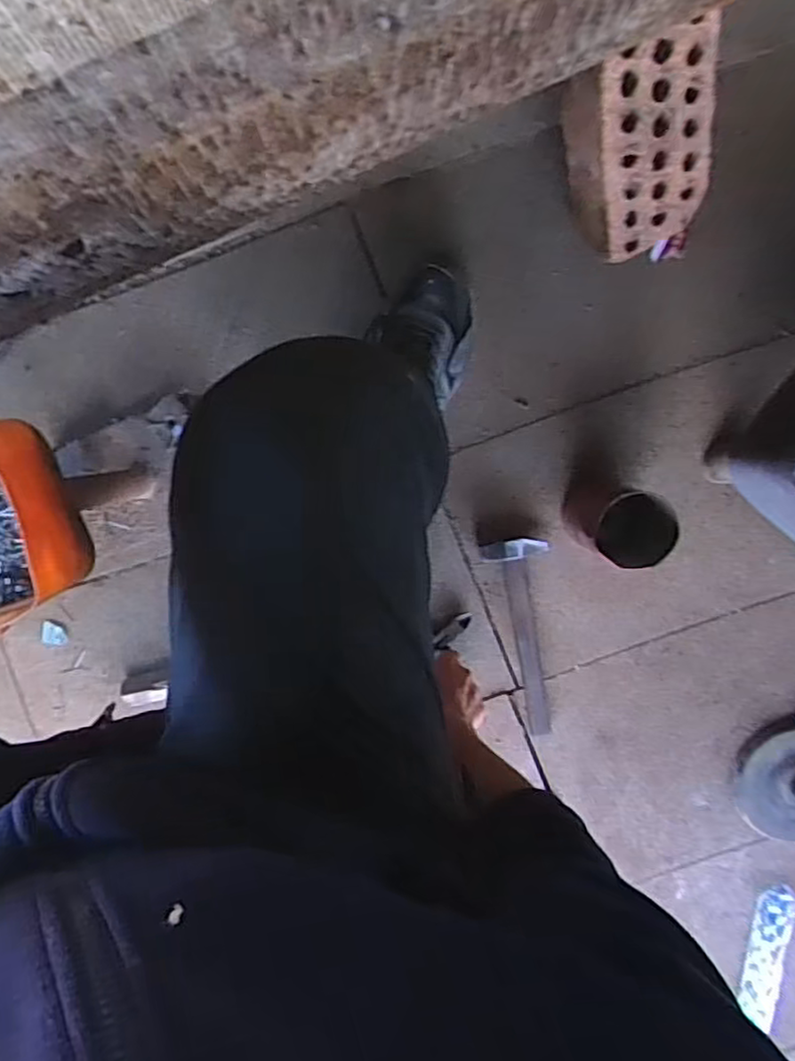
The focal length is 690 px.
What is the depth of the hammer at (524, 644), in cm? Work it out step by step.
Opposite edges: (497, 541), (550, 732)
True span across the line of sight: about 24.5 cm
Span in the image = sqrt((550 - 497)^2 + (732 - 541)^2) = 198 px
Distance = focal length * true span / span in the image = 690 * 24.5 / 198 = 85.4 cm
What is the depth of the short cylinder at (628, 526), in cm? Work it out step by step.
Opposite edges: (563, 522), (678, 522)
True span across the line of sight: about 12.8 cm
Span in the image = 678 - 563 = 115 px
Distance = focal length * true span / span in the image = 690 * 12.8 / 115 = 76.8 cm
